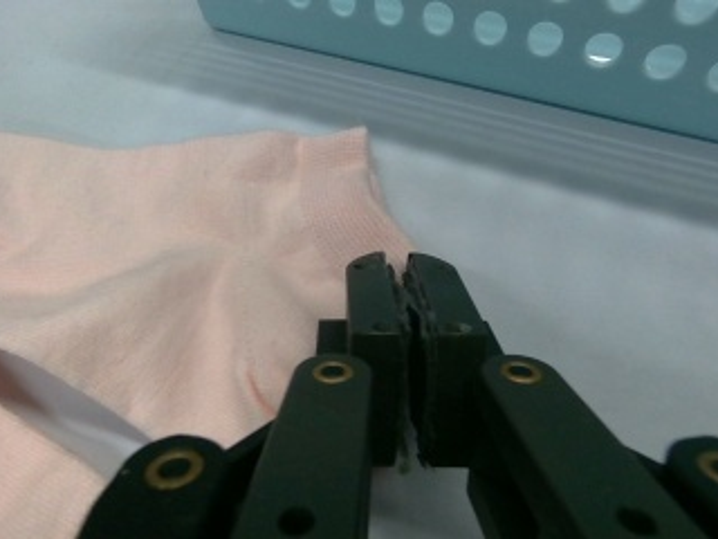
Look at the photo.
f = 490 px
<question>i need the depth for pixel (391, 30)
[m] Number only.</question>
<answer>0.145</answer>
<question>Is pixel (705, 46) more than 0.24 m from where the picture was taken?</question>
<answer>nope</answer>
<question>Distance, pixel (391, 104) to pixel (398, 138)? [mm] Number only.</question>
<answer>15</answer>
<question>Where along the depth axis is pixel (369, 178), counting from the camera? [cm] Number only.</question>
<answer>13.3</answer>
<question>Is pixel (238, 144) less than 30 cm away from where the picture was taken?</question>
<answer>yep</answer>
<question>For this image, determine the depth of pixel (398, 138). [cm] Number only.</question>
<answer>14.5</answer>
